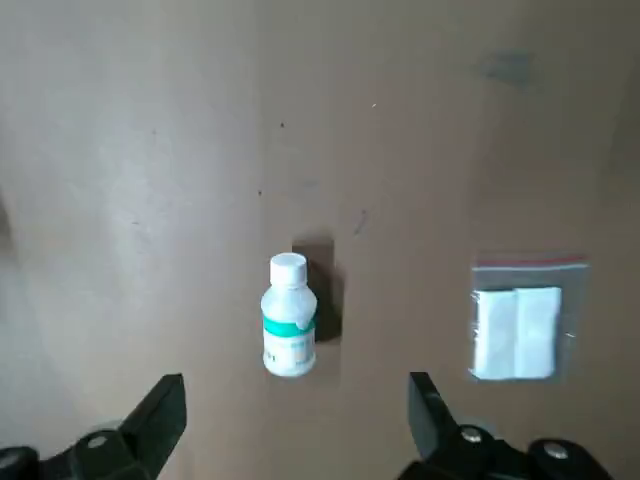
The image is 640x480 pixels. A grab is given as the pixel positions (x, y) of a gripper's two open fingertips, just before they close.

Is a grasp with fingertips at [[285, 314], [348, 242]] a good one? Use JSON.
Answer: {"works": false, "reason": "finger_hits_object"}

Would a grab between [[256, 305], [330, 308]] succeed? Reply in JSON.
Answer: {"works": true}

